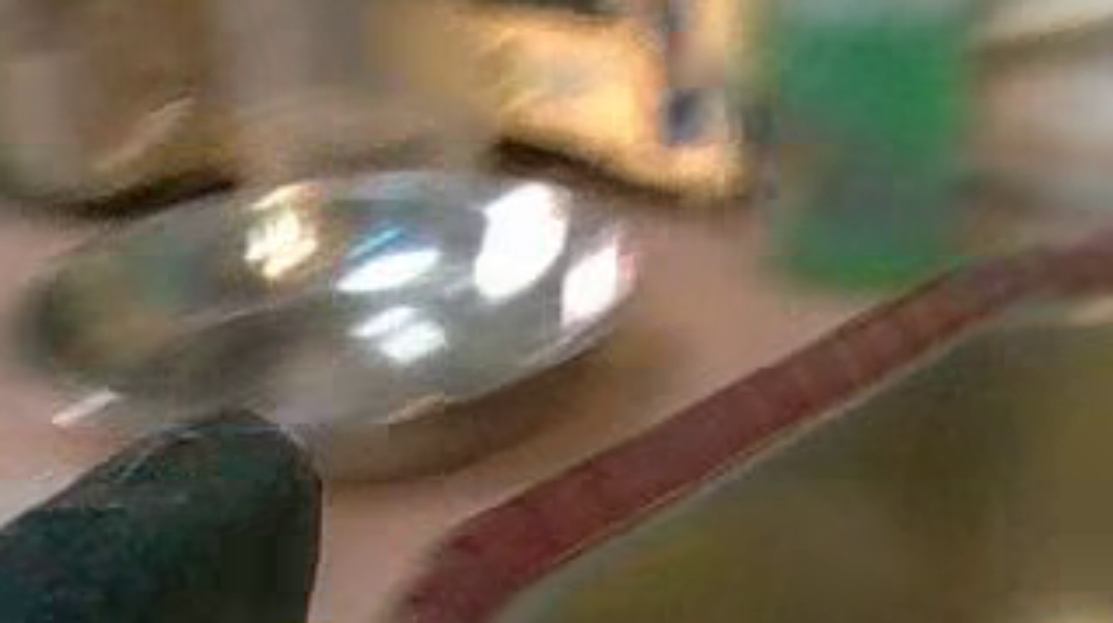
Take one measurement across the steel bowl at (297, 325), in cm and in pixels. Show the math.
Physical span ≈ 15.2 cm
Endpoints: (12, 325), (610, 325)
Span in pixels = 610 - 12 = 598 px
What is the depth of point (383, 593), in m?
0.294
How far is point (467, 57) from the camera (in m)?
0.489
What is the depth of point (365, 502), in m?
0.325
